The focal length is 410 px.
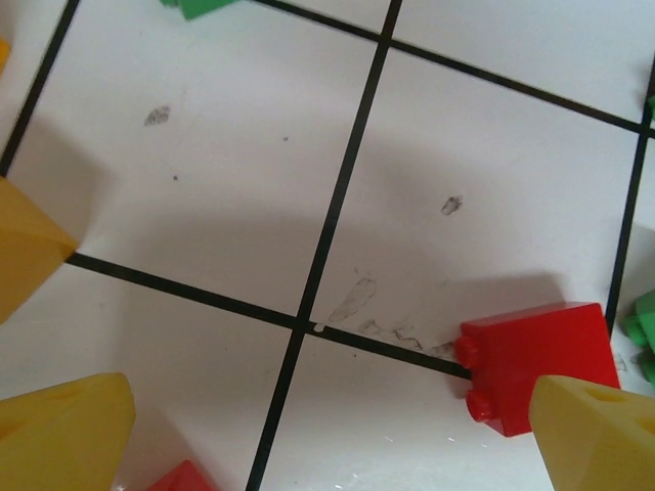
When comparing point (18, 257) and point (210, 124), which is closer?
point (18, 257)

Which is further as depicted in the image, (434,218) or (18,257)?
(434,218)

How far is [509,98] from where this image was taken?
5.54 inches

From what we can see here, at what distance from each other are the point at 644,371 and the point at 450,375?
0.219 ft

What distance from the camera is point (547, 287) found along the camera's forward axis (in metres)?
0.134

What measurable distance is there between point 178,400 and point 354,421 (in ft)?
0.174

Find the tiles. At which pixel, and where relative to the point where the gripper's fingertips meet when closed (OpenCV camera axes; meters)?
[333, 400], offset (0.001, 0.012, 0.030)

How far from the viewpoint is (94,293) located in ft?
0.392

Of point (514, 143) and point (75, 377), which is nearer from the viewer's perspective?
point (75, 377)

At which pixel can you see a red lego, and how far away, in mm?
(537, 353), 116 mm

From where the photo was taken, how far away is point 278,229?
0.418 feet

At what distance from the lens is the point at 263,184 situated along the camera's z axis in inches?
5.06

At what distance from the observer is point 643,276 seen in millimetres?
138

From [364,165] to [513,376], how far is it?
0.078 m

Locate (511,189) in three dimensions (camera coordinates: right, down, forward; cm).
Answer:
(6.3, -2.0, 13.7)

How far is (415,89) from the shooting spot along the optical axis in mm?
137

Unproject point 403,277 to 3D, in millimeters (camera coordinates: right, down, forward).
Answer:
(25, 10, 130)

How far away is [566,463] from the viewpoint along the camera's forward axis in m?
0.082
